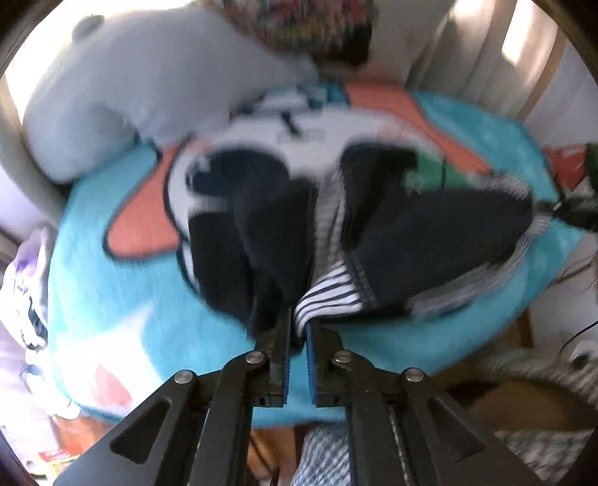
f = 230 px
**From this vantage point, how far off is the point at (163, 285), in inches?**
around 6.5 inches

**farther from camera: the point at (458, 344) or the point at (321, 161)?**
the point at (321, 161)

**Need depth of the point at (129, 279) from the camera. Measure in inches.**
around 6.5 inches

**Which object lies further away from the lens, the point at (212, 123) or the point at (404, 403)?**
the point at (212, 123)

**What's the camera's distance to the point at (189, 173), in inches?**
around 8.3 inches

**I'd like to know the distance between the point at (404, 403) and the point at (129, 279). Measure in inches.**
around 8.4 inches

